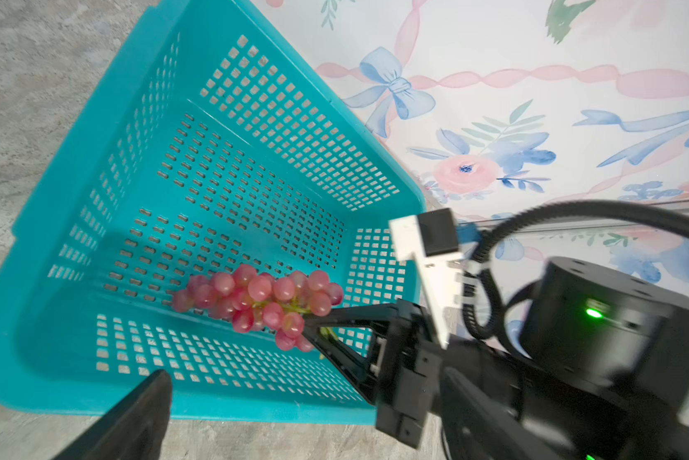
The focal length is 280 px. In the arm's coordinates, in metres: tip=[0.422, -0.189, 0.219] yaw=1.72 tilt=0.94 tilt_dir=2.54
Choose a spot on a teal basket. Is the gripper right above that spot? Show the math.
Teal basket: pixel (217, 166)
Going straight down, the gripper lands at: (155, 318)
Error right in the picture ≈ 0.051 m
Error up in the picture ≈ 0.137 m
Picture right, in the arm's axes = (cos(yaw), sin(yaw)) = (cos(1.72), sin(1.72)) = (-0.149, 0.989)
Picture up, in the arm's axes = (-sin(yaw), cos(yaw)) = (-0.989, -0.149)
Move = error right × picture right + error up × picture up = 0.051 × (-0.149, 0.989) + 0.137 × (-0.989, -0.149) = (-0.143, 0.030) m
New position = tip + move = (0.422, -0.189) + (-0.143, 0.030) = (0.279, -0.159) m
Distance to move = √((-0.143)² + 0.030²) = 0.146 m
Lined up (within 0.02 m)? 0.146 ≥ 0.02, so no
